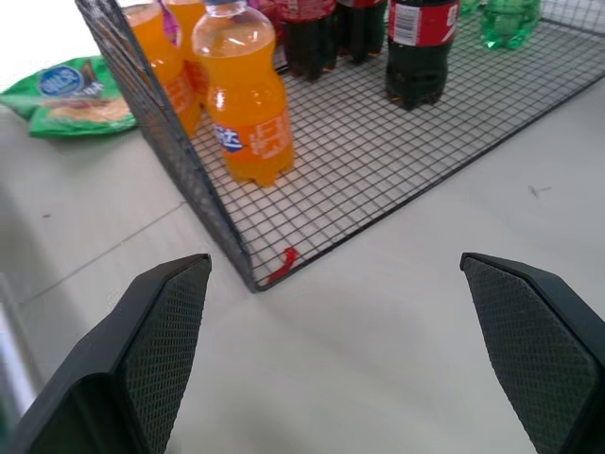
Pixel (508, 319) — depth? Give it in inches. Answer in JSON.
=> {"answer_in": 3.2}
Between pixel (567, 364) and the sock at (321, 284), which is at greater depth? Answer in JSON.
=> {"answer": null}
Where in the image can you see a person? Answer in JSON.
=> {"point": null}
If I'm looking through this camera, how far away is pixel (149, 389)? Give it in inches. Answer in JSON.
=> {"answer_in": 2.6}
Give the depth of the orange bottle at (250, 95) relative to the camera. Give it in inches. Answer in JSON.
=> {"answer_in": 10.4}
